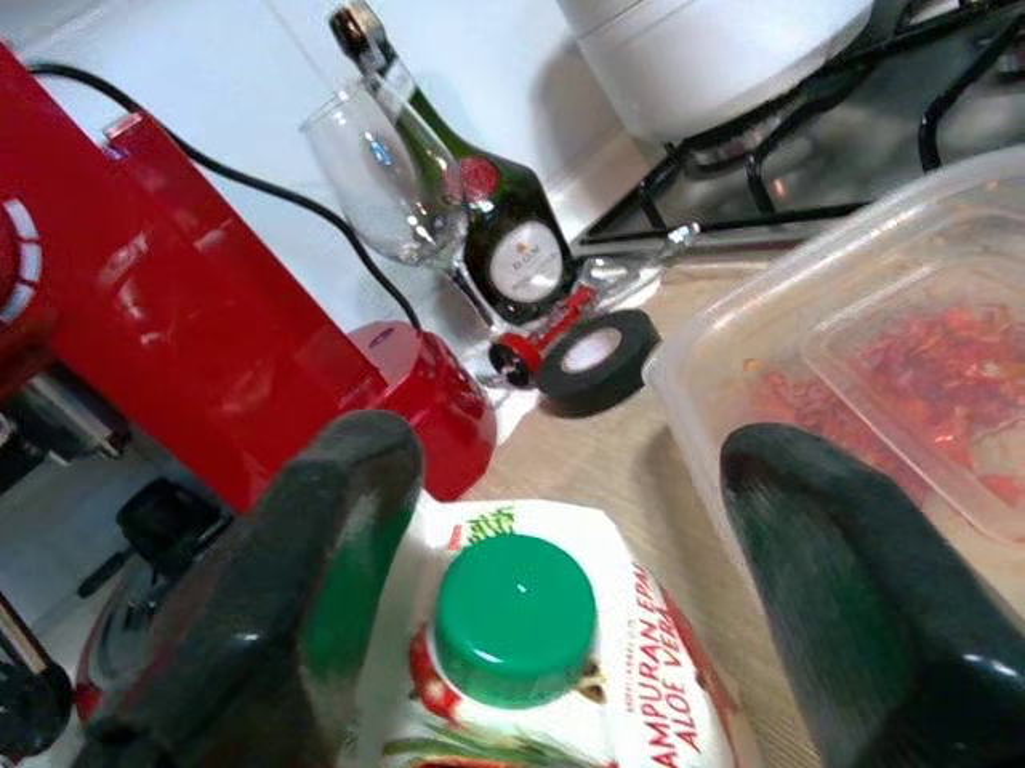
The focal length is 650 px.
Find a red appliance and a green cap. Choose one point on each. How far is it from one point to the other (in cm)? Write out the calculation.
Red appliance: at (194, 322), depth: about 28.3 cm
Green cap: at (518, 616), depth: about 10.0 cm
Difference across the image: about 15.6 cm
Depth difference = 28.3 - 10.0 = 18.3 cm
Total distance = sqrt(difference across the image^2 + depth difference^2) = sqrt(15.6^2 + 18.3^2) = 24.0 cm
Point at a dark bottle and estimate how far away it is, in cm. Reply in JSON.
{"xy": [497, 207], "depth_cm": 44.7}
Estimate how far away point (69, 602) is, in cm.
43.5
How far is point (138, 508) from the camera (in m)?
0.410
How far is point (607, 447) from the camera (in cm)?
30.2
